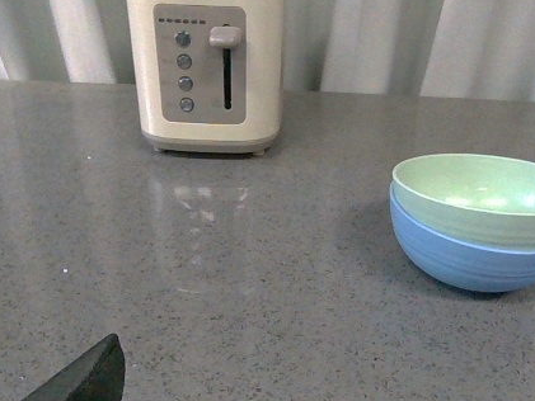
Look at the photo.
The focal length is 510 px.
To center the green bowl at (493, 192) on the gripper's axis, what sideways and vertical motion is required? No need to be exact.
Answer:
Right: 16 centimetres / down: 10 centimetres.
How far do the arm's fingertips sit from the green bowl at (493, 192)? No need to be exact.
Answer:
35 centimetres.
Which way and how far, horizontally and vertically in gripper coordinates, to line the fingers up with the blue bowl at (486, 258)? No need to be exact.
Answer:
Right: 12 centimetres / down: 9 centimetres.
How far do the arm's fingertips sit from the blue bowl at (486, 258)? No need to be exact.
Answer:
24 centimetres.
